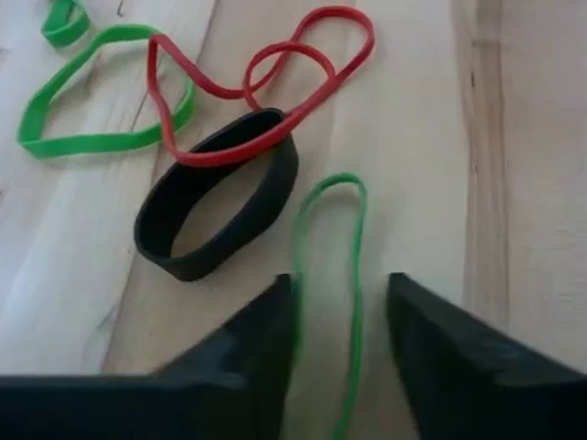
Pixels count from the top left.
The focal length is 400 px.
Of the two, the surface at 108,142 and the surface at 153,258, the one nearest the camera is the surface at 153,258.
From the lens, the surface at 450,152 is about 113 millimetres away.
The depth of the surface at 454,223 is 104 millimetres.
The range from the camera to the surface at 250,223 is 102 millimetres.
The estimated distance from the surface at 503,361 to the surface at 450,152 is 68 millimetres.
